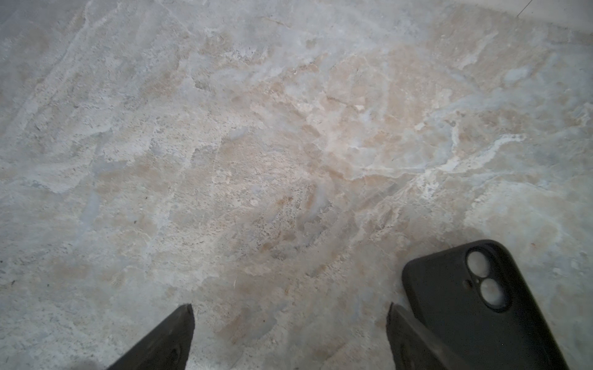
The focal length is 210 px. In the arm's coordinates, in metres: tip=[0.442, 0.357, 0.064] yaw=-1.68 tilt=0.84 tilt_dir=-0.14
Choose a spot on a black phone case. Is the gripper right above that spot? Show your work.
Black phone case: at (499, 338)
Spot straight below the gripper: (281, 308)
Offset right in the picture ≈ 0.140 m
Offset up in the picture ≈ -0.018 m
Picture right, in the arm's axes = (cos(yaw), sin(yaw)) = (cos(-1.68), sin(-1.68)) = (-0.109, -0.994)
Picture up, in the arm's axes = (-sin(yaw), cos(yaw)) = (0.994, -0.109)
Move = offset right * picture right + offset up * picture up = 0.140 * (-0.109, -0.994) + (-0.018) * (0.994, -0.109) = (-0.033, -0.137) m
New position = tip + move = (0.442, 0.357) + (-0.033, -0.137) = (0.409, 0.220) m
Distance to move = sqrt((-0.033)^2 + (-0.137)^2) = 0.141 m
Lined up (within 0.02 m)? 0.141 >= 0.02, so no
